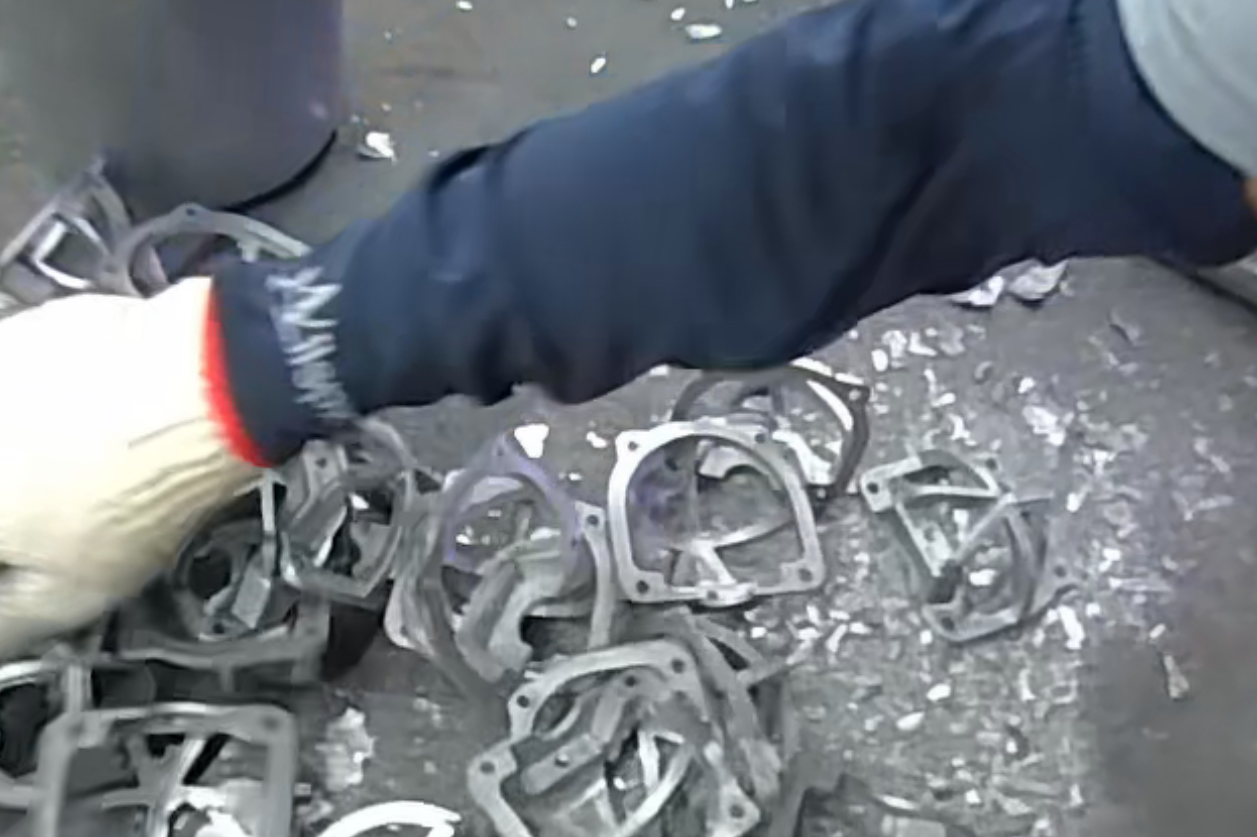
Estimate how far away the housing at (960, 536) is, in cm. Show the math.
Edge pixels: (924, 450), (1022, 631)
Physical size ≈ 9.2 cm
Apparent size = sqrt((1022 - 924)^2 + (631 - 450)^2) = 206 px
Focal length ≈ 1130 px
Depth = focal length * physical size / apparent size = 1130 * 9.2 / 206 = 50.5 cm
